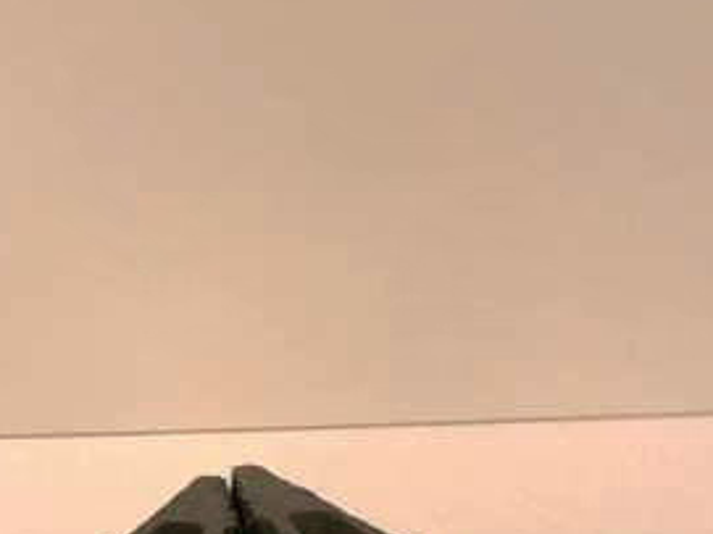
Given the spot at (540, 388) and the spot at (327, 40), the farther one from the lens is the spot at (540, 388).
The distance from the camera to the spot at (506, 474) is 741 millimeters.
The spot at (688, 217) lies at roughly 734 millimeters from the camera.
